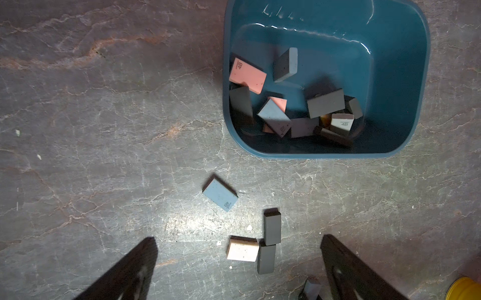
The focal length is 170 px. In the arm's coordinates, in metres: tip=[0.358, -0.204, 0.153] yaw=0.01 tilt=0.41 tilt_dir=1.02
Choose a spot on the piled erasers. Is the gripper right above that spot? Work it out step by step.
Piled erasers: at (304, 128)
Going straight down, the gripper lands at: (215, 175)
Gap right in the image ≈ 0.123 m
Gap up in the image ≈ 0.060 m
Image right, in the arm's axes = (cos(yaw), sin(yaw)) = (cos(0.01), sin(0.01)) = (1.000, 0.010)
Image up, in the arm's axes = (-sin(yaw), cos(yaw)) = (-0.010, 1.000)
Move = gap right × image right + gap up × image up = 0.123 × (1.000, 0.010) + 0.060 × (-0.010, 1.000) = (0.122, 0.061) m
Target = tip + move = (0.358, -0.204) + (0.122, 0.061) = (0.480, -0.143) m
Distance to move = √(0.122² + 0.061²) = 0.136 m
Lined up (within 0.02 m)? 0.136 ≥ 0.02, so no
